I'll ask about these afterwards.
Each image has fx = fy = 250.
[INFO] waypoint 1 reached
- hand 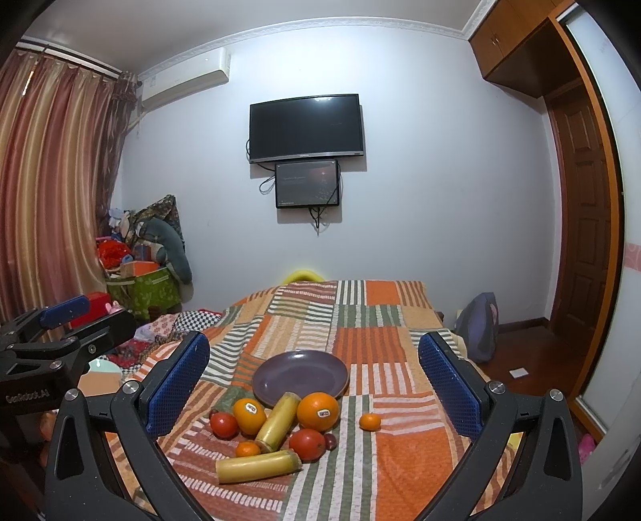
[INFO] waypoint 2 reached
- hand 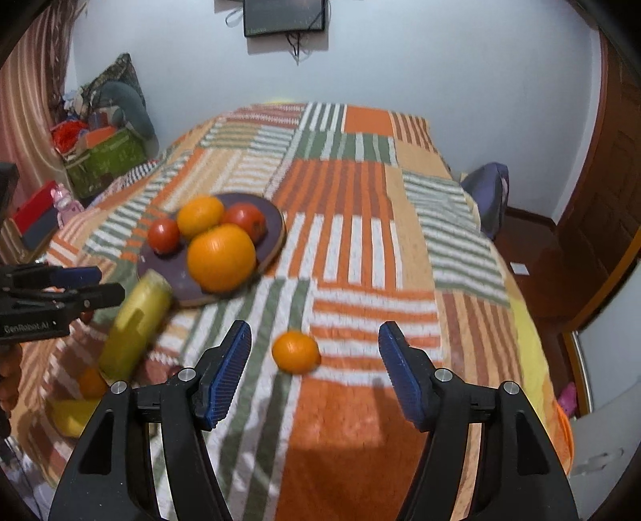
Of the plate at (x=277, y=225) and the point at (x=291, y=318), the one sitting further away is the plate at (x=277, y=225).
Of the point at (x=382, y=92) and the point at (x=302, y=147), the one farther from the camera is the point at (x=382, y=92).
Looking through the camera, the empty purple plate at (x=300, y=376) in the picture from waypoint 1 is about 0.48 m away.
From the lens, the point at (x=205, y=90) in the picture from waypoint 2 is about 1.04 m away.
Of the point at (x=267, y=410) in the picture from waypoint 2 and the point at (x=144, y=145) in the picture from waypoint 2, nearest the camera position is the point at (x=267, y=410) in the picture from waypoint 2.
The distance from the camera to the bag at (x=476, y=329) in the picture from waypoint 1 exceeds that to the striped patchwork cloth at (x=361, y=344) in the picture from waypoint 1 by 0.65 m.
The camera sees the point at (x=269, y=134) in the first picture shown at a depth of 1.39 m.
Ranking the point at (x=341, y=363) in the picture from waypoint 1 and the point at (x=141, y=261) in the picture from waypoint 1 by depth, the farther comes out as the point at (x=141, y=261) in the picture from waypoint 1.
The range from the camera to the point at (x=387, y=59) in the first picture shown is 1.24 m.
